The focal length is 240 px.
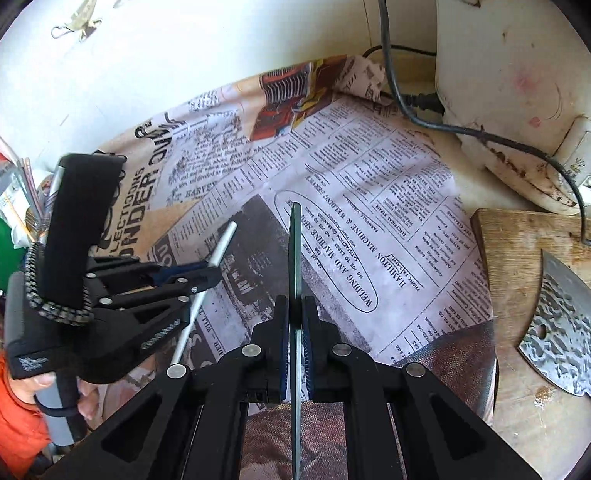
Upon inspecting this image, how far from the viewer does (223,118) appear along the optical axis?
12.23 inches

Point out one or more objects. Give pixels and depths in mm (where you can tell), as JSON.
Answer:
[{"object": "wooden cutting board", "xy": [529, 260]}, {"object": "thin dark green utensil handle", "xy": [295, 253], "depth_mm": 133}, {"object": "white appliance", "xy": [509, 87]}, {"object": "hammered cleaver blade", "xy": [563, 337]}, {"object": "orange sleeve", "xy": [12, 406]}, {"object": "dark cable", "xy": [490, 137]}]

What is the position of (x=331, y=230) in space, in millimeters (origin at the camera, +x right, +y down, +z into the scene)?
(29, -8, 190)

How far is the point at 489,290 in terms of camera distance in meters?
0.12

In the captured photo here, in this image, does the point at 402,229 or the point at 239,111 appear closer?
the point at 402,229

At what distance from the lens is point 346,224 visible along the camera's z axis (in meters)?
0.19

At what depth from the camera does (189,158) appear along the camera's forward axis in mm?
292

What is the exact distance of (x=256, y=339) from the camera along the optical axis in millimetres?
83

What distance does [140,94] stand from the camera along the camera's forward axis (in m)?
0.26

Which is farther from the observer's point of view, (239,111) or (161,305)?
(239,111)

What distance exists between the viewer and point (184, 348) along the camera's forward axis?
0.596 feet

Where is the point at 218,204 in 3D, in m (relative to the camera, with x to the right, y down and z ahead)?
(-0.080, -0.038, 0.238)

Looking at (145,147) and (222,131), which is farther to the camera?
(145,147)

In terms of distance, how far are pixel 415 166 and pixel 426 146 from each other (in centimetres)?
3.3

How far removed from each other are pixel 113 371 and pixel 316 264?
154mm

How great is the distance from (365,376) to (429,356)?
0.11m

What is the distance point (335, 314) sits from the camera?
0.16 meters

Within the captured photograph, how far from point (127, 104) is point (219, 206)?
27.5 centimetres
